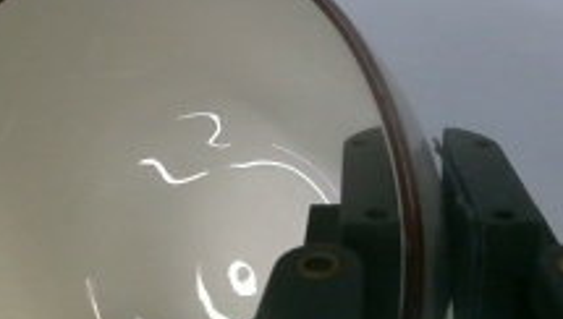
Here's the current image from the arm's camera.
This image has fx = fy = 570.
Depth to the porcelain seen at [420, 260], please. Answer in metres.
It's 0.073 metres away.
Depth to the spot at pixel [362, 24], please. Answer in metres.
It's 0.257 metres away.
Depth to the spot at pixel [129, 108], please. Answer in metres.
It's 0.145 metres away.
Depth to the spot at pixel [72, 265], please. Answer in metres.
It's 0.165 metres away.
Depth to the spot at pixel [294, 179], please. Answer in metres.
It's 0.137 metres away.
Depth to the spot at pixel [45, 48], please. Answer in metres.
It's 0.143 metres away.
